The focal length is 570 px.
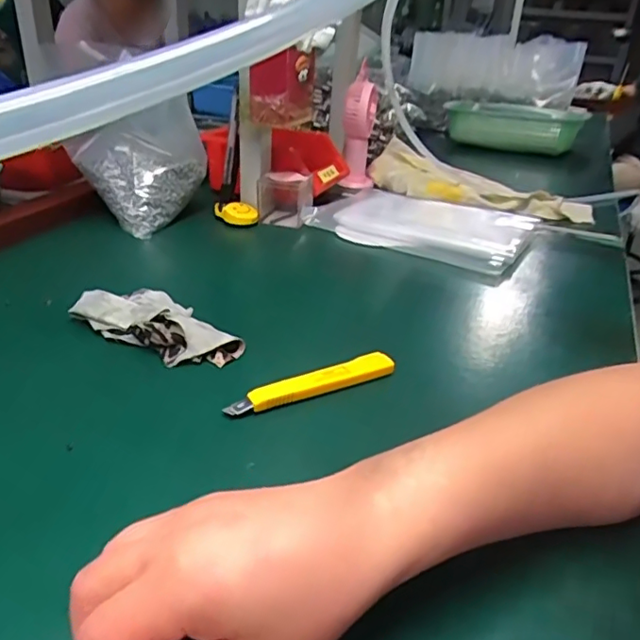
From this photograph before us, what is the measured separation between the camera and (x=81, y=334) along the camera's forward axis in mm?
463

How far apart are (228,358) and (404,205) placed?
0.392m

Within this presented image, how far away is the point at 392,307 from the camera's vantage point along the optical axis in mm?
533

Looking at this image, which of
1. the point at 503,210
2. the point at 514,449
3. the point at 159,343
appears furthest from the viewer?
the point at 503,210

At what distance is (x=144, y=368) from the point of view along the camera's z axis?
0.426 m

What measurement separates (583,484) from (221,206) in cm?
54.9

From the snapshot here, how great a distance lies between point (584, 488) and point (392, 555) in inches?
4.56

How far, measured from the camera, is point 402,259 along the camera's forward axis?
0.634m

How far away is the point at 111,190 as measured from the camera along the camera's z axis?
0.675 meters

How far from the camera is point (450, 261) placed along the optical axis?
61.6 centimetres

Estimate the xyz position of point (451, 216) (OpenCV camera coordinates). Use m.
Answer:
(0.164, -0.129, 0.707)

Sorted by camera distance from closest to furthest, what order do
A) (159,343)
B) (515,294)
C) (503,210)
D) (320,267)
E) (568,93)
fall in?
(159,343), (515,294), (320,267), (503,210), (568,93)

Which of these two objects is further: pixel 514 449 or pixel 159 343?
pixel 159 343

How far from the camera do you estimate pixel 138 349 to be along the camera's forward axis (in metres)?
0.445

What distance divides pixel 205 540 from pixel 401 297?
37.0 cm

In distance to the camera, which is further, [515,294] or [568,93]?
[568,93]

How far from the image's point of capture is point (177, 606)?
0.641 ft

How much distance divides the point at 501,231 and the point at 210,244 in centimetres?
34.2

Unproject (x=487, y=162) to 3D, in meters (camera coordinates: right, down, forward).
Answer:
(0.342, -0.321, 1.161)

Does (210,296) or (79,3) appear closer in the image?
(210,296)

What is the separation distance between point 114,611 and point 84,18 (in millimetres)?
1843

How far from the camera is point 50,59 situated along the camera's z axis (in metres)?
0.770

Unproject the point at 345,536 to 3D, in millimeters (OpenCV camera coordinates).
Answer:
(10, 83, 217)
